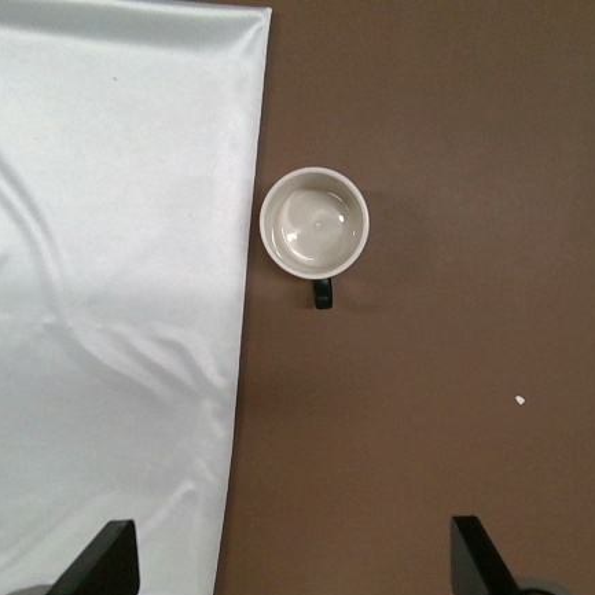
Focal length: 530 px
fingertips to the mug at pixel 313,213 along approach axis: 0.389 meters.
